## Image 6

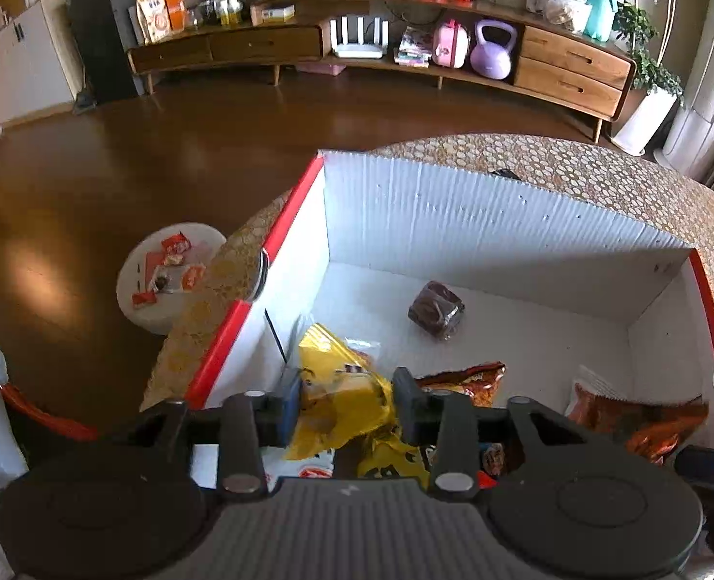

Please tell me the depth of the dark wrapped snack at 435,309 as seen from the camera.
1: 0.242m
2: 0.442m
1
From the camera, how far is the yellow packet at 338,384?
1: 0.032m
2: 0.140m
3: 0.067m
2
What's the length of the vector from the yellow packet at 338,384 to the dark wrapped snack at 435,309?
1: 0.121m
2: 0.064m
1
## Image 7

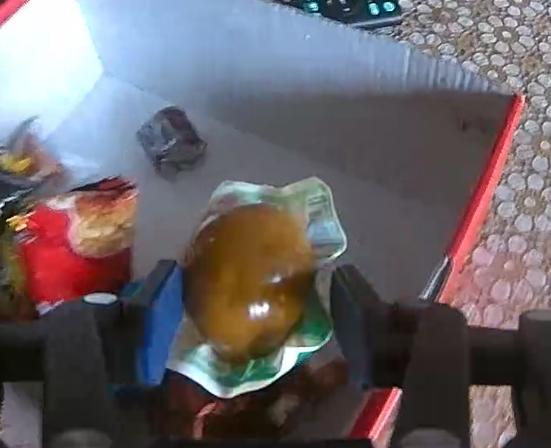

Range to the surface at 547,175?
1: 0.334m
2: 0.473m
1
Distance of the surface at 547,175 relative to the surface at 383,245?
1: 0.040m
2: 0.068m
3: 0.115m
3
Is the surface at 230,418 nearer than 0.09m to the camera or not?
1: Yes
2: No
2
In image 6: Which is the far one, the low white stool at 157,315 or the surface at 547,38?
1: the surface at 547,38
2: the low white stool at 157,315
1
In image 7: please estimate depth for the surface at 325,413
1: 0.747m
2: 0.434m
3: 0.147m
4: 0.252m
4
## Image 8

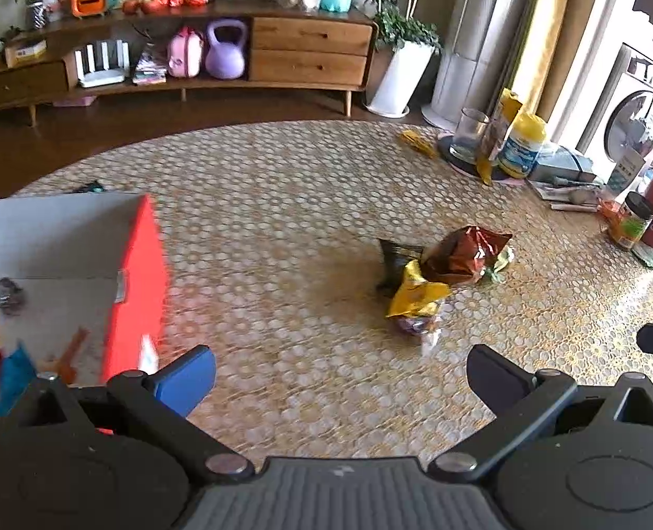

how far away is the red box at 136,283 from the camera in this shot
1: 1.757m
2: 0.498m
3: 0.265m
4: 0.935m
3
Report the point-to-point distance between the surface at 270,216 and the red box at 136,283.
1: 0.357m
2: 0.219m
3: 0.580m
2
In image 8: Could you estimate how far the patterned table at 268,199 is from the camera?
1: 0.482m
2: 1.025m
1
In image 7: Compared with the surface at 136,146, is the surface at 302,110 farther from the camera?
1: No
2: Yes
1
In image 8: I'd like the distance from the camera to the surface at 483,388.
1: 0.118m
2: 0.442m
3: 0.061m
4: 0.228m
1
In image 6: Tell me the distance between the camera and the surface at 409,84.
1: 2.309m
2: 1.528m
2
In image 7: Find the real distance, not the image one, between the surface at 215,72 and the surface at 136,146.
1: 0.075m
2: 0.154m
1
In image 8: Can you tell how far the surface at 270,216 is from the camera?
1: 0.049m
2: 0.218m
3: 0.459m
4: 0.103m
3
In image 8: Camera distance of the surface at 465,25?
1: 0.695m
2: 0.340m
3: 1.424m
3
